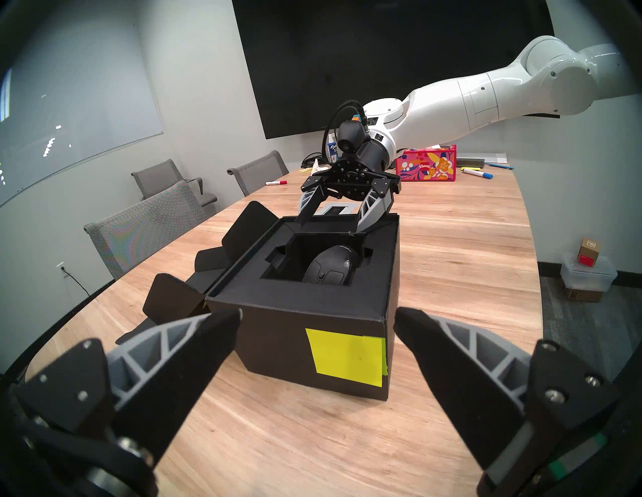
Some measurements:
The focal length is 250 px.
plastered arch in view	no
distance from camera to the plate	not in this picture
distance from camera to the surface at (557, 262)	1.227 meters
closer one (the yellow-green sticky note, the surface at (457, 109))	the yellow-green sticky note
measured distance the surface at (197, 162) to the surface at (135, 422)	2.665 meters
nearer to lens (the black mouse / the surface at (364, 476))	the surface at (364, 476)
